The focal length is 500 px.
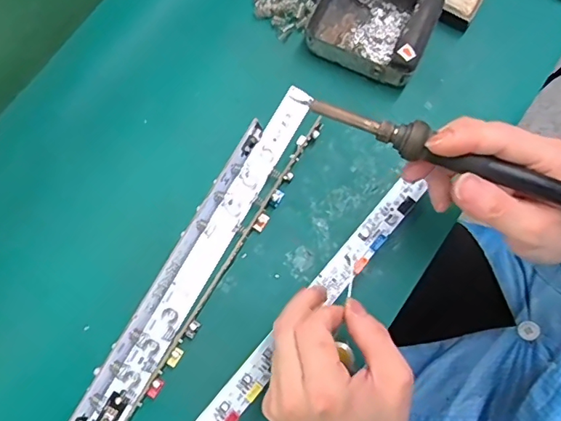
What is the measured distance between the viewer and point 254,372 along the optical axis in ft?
1.152

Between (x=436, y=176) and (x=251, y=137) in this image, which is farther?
(x=251, y=137)

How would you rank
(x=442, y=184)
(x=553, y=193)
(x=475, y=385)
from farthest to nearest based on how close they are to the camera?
(x=475, y=385)
(x=442, y=184)
(x=553, y=193)

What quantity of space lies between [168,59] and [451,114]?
9.51 inches

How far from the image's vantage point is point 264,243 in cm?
38.3

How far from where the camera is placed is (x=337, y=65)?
1.368 feet

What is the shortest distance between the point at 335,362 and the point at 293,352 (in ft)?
0.091

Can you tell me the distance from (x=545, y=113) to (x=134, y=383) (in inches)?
44.75

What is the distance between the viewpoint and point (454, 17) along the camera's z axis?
41.6 centimetres

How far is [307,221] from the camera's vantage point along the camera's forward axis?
389mm

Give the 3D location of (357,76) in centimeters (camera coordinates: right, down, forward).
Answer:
(6.4, -11.1, 41.6)

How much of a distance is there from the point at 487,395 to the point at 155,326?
1.046 feet

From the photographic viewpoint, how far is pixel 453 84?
0.418m

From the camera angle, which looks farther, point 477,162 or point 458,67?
point 458,67

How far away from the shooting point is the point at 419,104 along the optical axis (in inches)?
16.27

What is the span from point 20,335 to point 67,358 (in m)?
0.038

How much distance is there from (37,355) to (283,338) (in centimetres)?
20.3

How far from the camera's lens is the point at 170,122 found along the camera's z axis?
0.415 meters

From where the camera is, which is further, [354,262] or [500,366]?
[500,366]

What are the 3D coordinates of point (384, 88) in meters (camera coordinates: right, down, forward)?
(0.086, -0.101, 0.414)

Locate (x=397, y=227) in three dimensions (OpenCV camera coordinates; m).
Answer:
(0.091, 0.014, 0.385)

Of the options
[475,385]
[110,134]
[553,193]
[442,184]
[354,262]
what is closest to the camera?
[553,193]

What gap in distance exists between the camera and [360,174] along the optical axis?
1.306ft
